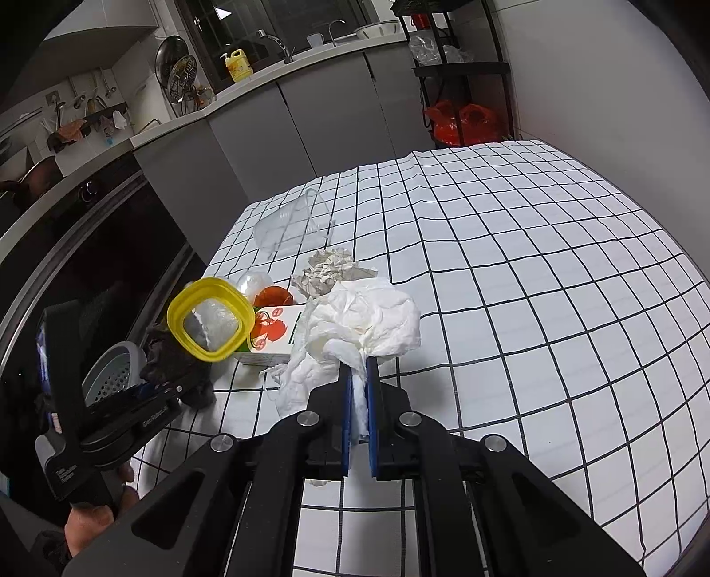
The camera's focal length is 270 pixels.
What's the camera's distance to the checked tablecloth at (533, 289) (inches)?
Depth: 7.8 in.

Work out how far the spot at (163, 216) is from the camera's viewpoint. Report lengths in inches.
About 25.3 in from the camera.

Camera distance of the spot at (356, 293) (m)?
Depth: 0.141 m.

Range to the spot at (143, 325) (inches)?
Looks like 21.0 in.

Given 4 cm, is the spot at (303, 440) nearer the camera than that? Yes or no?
No.

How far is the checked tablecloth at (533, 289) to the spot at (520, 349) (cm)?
Looks like 6.3 cm.

